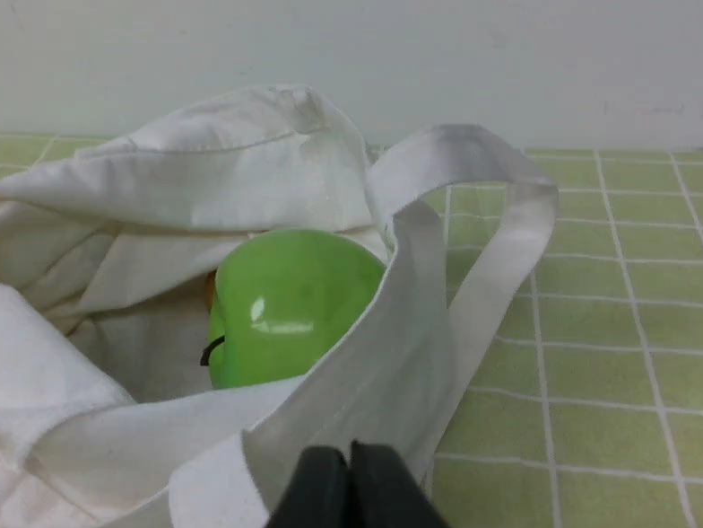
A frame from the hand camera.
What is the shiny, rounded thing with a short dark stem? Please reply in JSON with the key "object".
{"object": "apple"}
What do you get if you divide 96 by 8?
Dividing 96 by 8 gives 12.
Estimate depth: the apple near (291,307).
11.8in.
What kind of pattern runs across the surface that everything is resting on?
It has a grid of pale lines forming squares.
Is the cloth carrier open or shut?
Open
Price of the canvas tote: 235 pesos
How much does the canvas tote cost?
The canvas tote costs 235 pesos.
